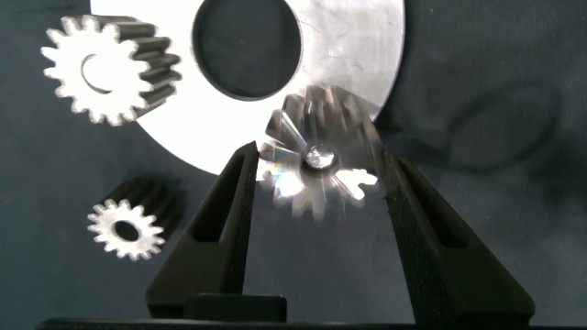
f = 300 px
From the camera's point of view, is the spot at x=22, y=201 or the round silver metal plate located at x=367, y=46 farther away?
It's the spot at x=22, y=201.
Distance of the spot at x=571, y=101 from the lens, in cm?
It's roughly 14.3 centimeters from the lens.
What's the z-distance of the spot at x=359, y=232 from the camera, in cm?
Depth: 18.5 centimeters.
